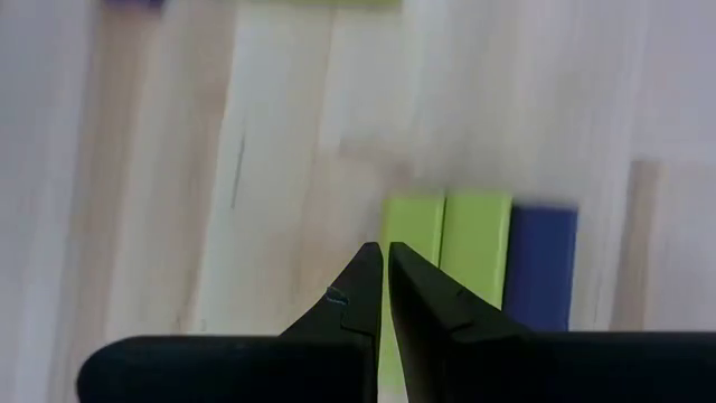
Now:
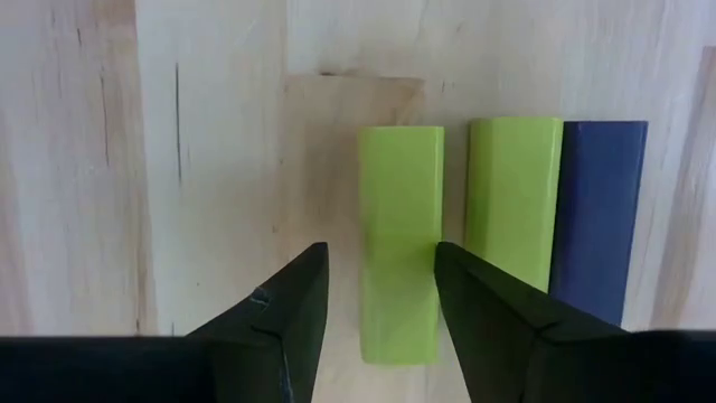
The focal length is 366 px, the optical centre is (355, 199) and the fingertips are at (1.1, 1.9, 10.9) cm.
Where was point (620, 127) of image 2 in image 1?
[554, 214]
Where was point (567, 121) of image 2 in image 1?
[514, 206]
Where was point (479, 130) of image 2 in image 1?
[449, 203]
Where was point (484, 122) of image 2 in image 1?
[451, 198]
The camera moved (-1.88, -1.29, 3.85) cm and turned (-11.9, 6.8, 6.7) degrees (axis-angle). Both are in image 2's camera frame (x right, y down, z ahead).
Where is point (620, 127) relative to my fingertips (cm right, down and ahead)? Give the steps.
Same point in image 1: (554, 214)
Lens distortion: small
With the camera's turn undone = (554, 214) rotated by (11.9, -6.8, -6.7) degrees = (500, 119)
Parallax in x = 500 - 620 = -120 px
Pixels from centre = 500 - 355 = 145 px
Depth = (focal length * move right - pixels from centre * move ahead) / parallax = (366 * (-1.88) - 145 * 3.85) / (-120) = (-688.08 - 558.25) / (-120) = -1246.33 / (-120) = 10.4 cm
Right of the camera = (x - centre x) * depth / focal length = (620 - 355) * 10.4 / 366 = 7.5 cm
Down from the camera = (y - centre y) * depth / focal length = (127 - 199) * 10.4 / 366 = -2.0 cm
From the fingertips = (right, down, depth) - fingertips = (7.5, -2.0, 10.4) - (1.1, 1.9, 10.9) = (6.4, -3.9, -0.5) cm
Would the fingertips close on that exact spot? no
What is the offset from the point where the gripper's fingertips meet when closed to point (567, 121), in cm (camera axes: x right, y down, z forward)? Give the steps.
Same point in image 1: (514, 206)
Lens distortion: small
With the camera's turn undone = (514, 206) rotated by (11.9, -6.8, -6.7) degrees = (463, 115)
Parallax in x = 463 - 567 = -104 px
Pixels from centre = 463 - 355 = 108 px
Depth = (focal length * move right - pixels from centre * move ahead) / parallax = (366 * (-1.88) - 108 * 3.85) / (-104) = (-688.08 - 415.8) / (-104) = -1103.88 / (-104) = 10.6 cm
Right of the camera = (x - centre x) * depth / focal length = (567 - 355) * 10.6 / 366 = 6.1 cm
Down from the camera = (y - centre y) * depth / focal length = (121 - 199) * 10.6 / 366 = -2.3 cm
From the fingertips = (right, down, depth) - fingertips = (6.1, -2.3, 10.6) - (1.1, 1.9, 10.9) = (5.0, -4.2, -0.3) cm
Would the fingertips close on that exact spot? no
